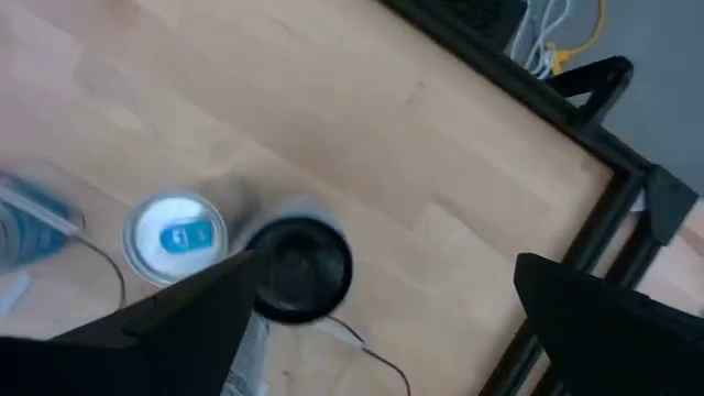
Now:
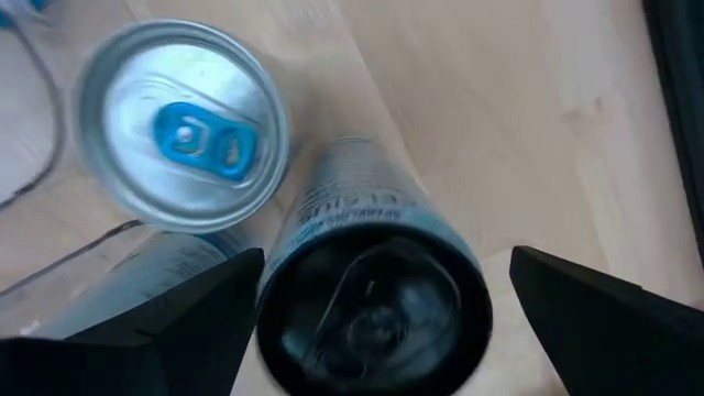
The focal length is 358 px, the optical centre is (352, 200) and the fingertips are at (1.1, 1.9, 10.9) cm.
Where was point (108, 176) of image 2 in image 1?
[153, 276]
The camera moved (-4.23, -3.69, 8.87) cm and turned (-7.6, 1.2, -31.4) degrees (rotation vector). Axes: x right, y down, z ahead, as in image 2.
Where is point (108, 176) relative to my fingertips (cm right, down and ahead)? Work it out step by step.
Same point in image 1: (153, 276)
Lens distortion: small
Without the rotation = (153, 276) rotated by (7.6, -1.2, 31.4) degrees = (145, 113)
Shift in y = 113 - 176 = -63 px
Pixels from centre = 113 - 200 = -87 px
Depth = (focal length * move down - pixels from centre * move ahead) / shift = (358 * (-3.69) - (-87) * 8.87) / (-63) = (-1321.02 - (-771.69)) / (-63) = -549.33 / (-63) = 8.7 cm
Right of the camera = (x - centre x) * depth / focal length = (108 - 352) * 8.7 / 358 = -5.9 cm
Down from the camera = (y - centre y) * depth / focal length = (176 - 200) * 8.7 / 358 = -0.6 cm
From the fingertips = (right, down, depth) - fingertips = (-5.9, -0.6, 8.7) - (1.1, 1.9, 10.9) = (-7.0, -2.5, -2.2) cm
Between the fingers? no
